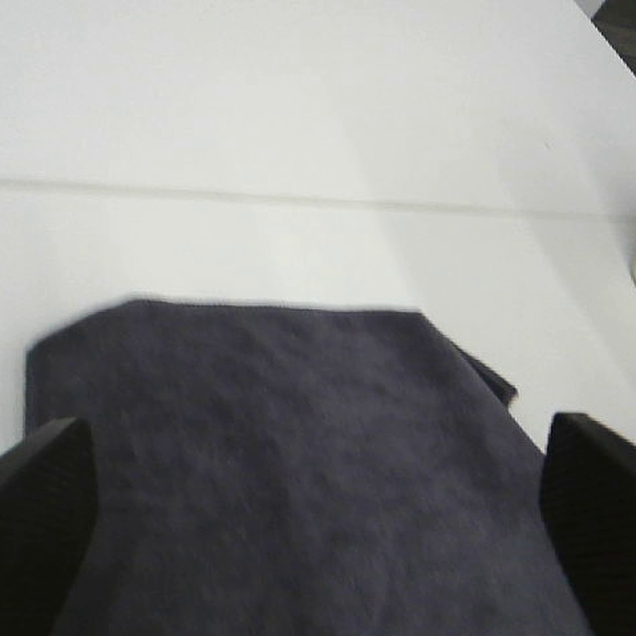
Input: The dark charcoal towel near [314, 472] relative to the end effector axis, up/down, as seen from the wrist camera? Give it in metres.
Output: down: 0.154
Input: Forward gap along the gripper's pointing direction between gripper tips and the dark charcoal towel? Give it in metres. Just the number.
Output: 0.206
